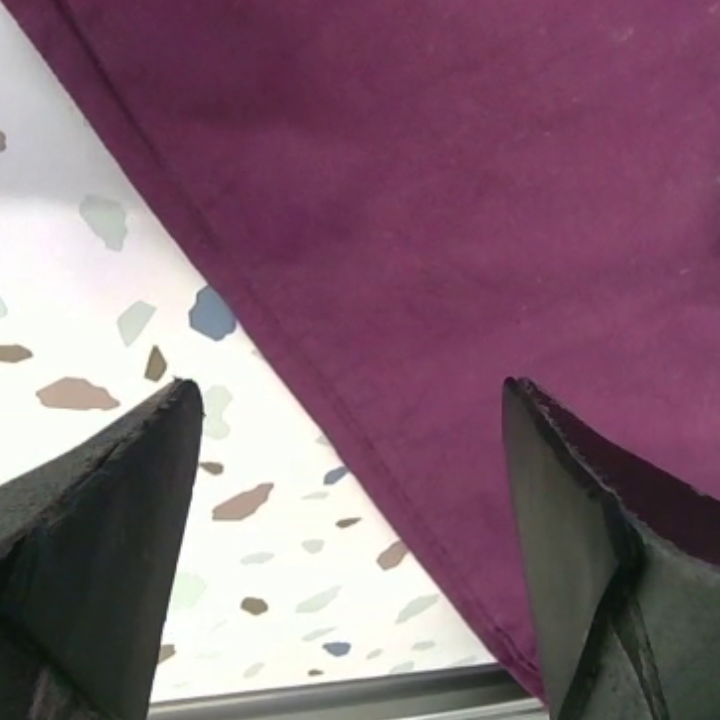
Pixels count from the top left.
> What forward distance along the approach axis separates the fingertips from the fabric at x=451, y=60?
74 millimetres along the approach axis.
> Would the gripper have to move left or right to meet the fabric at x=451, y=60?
Right, no doubt.
